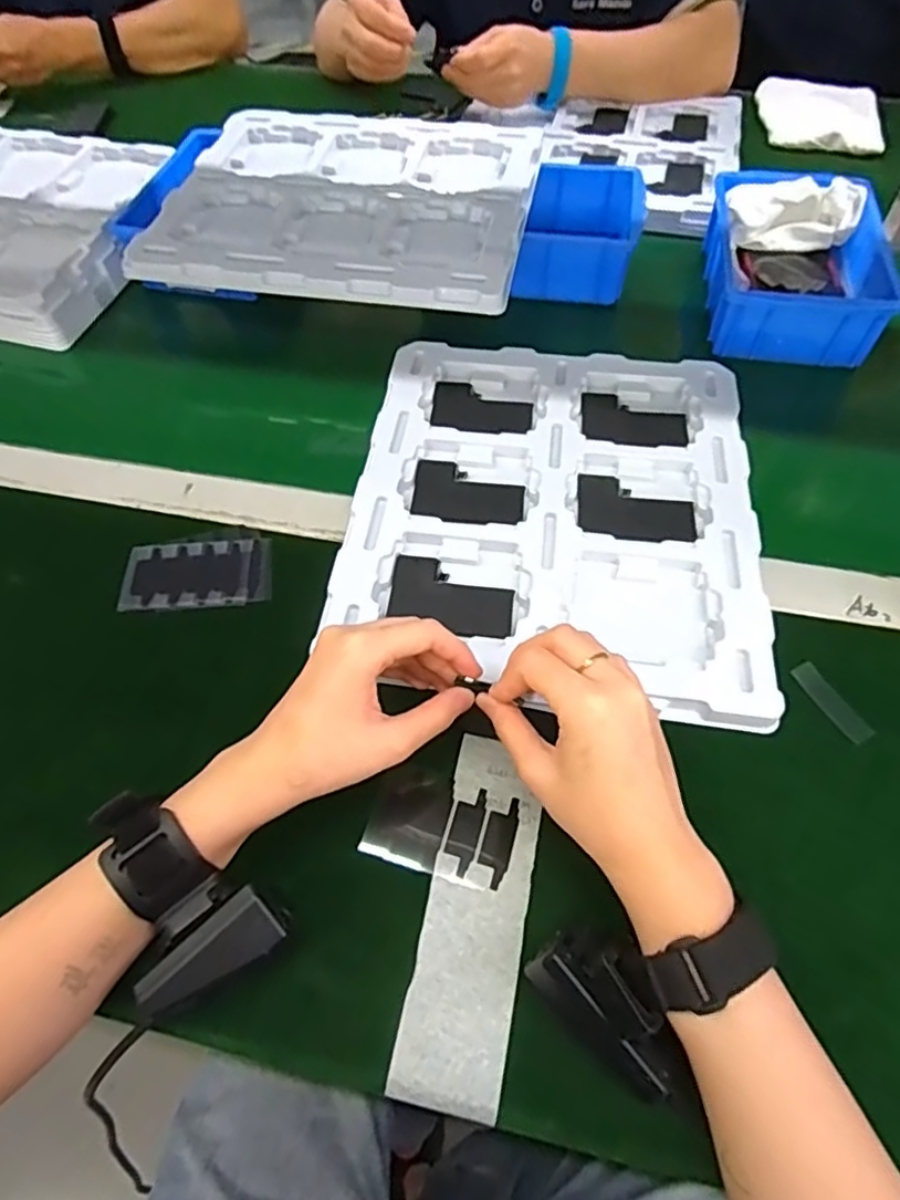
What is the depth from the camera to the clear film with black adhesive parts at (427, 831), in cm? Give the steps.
Edges: (373, 806), (512, 852)
True size across the line of sight ~ 7.9 cm
Size in the image = sqrt((512 - 373)**2 + (852 - 806)**2) = 146 px
Focal length ~ 680 px
Depth = focal length * true size / size in the image = 680 * 7.9 / 146 = 36.8 cm
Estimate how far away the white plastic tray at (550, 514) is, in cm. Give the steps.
Edges: (319, 626), (774, 626)
True size across the line of sight ~ 32.1 cm
Size in the image = 774 - 319 = 455 px
Depth = focal length * true size / size in the image = 680 * 32.1 / 455 = 48.0 cm
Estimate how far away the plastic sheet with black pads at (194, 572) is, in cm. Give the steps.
Edges: (123, 578), (271, 567)
True size across the line of sight ~ 10.1 cm
Size in the image = sqrt((271 - 123)**2 + (578 - 567)**2) = 148 px
Depth = focal length * true size / size in the image = 680 * 10.1 / 148 = 46.4 cm
